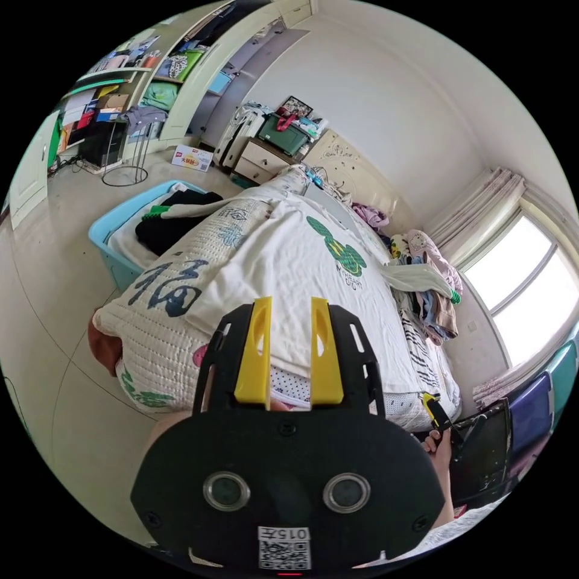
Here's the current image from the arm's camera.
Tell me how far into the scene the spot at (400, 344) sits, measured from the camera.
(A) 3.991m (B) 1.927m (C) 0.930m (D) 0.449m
D
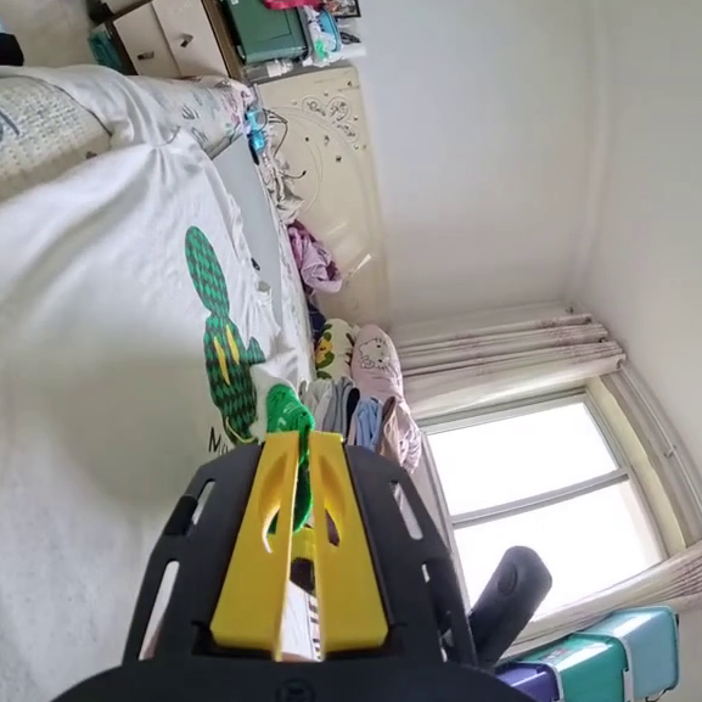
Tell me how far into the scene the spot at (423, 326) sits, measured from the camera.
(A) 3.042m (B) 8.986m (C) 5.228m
A
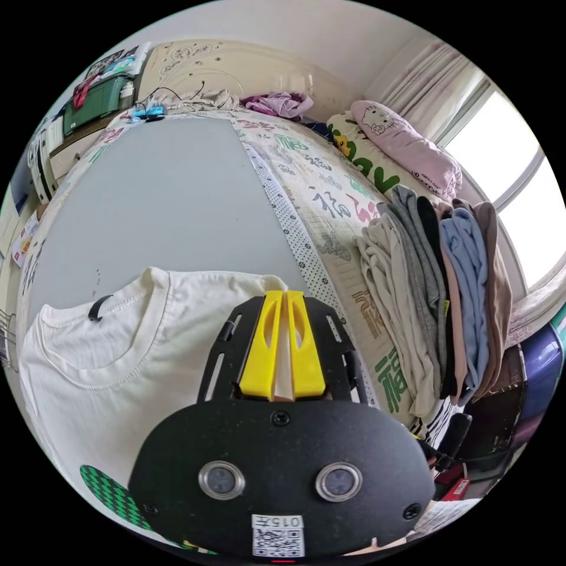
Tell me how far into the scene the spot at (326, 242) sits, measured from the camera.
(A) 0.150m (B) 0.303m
B
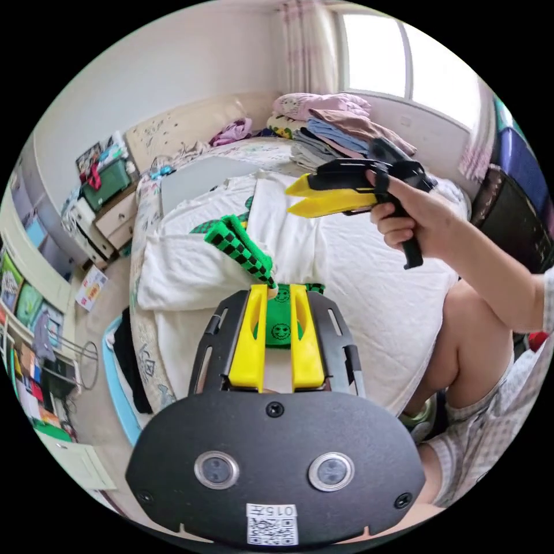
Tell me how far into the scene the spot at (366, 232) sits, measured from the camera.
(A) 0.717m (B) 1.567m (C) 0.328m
C
